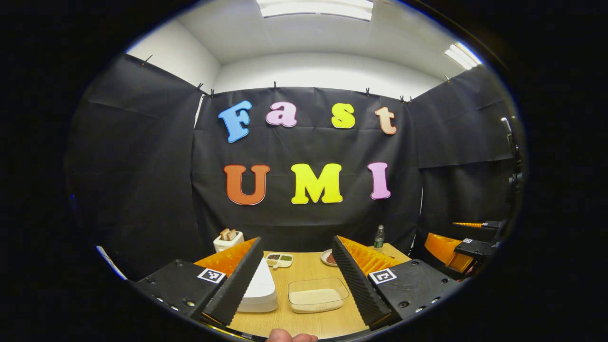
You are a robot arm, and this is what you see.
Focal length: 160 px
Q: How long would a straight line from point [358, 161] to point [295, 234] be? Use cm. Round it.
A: 69 cm
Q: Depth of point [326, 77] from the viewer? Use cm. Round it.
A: 108 cm
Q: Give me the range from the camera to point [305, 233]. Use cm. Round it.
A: 92 cm
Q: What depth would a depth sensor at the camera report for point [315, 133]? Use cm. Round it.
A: 100 cm
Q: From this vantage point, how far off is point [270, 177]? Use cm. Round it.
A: 96 cm
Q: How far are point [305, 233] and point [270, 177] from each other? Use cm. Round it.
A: 47 cm
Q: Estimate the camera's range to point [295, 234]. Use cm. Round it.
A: 91 cm
